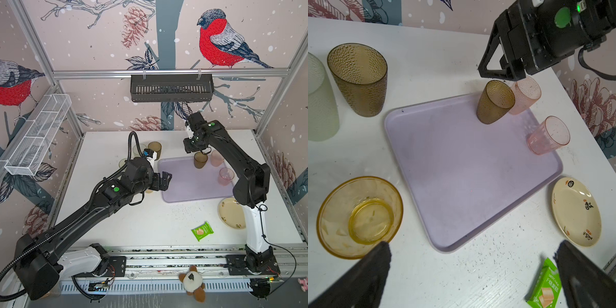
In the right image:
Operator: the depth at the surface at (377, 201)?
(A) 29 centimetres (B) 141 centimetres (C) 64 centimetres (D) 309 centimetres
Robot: A
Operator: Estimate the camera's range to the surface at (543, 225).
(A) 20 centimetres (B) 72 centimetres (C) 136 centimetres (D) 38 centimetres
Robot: D
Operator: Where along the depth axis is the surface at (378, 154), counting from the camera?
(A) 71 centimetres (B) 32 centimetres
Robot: B
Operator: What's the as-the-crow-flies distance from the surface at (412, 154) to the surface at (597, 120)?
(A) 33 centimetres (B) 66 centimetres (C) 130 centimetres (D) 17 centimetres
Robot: B
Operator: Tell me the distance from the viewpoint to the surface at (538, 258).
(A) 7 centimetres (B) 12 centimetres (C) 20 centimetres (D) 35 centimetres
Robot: D
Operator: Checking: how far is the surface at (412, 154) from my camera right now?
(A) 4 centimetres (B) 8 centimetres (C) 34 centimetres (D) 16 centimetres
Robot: C
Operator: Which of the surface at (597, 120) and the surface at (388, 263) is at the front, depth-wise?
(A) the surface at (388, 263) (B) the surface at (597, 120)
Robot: A
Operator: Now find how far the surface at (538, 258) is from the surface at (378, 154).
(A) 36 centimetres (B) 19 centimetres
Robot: A
